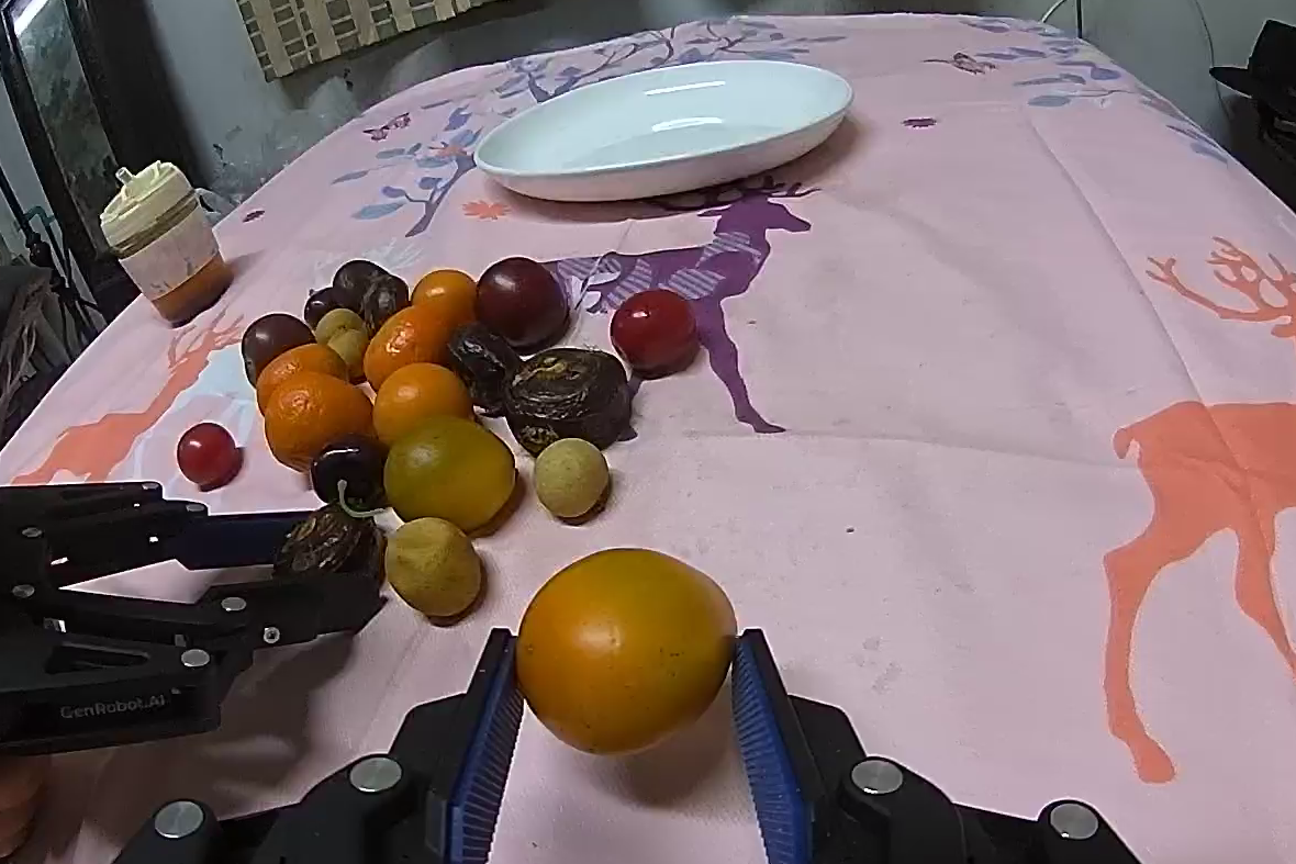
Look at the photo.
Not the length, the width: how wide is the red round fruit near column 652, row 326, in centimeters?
3.1 centimeters
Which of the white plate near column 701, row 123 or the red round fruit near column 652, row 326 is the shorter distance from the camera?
the red round fruit
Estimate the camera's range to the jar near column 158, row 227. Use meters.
0.392 meters
